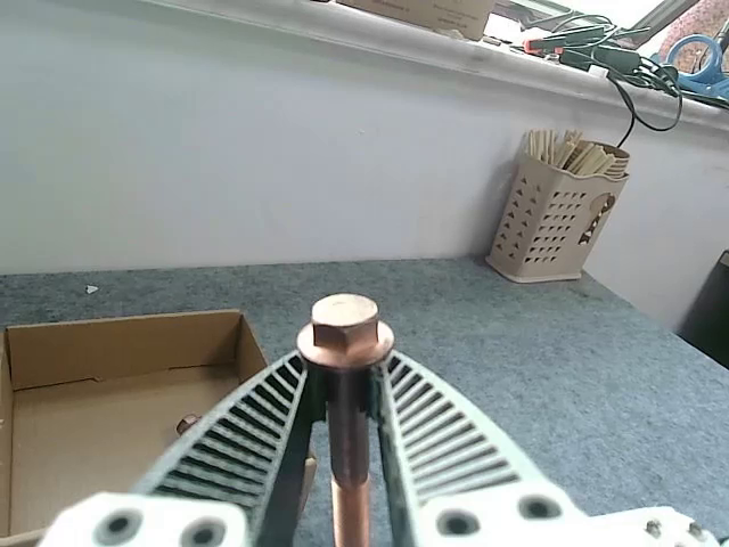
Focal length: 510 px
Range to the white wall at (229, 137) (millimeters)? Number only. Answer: 474
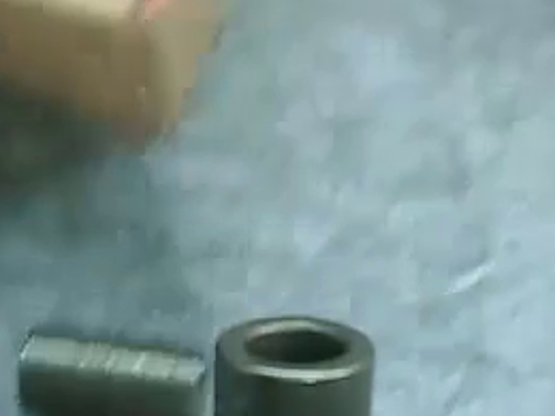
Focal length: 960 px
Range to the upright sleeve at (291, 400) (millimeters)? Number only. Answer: 102
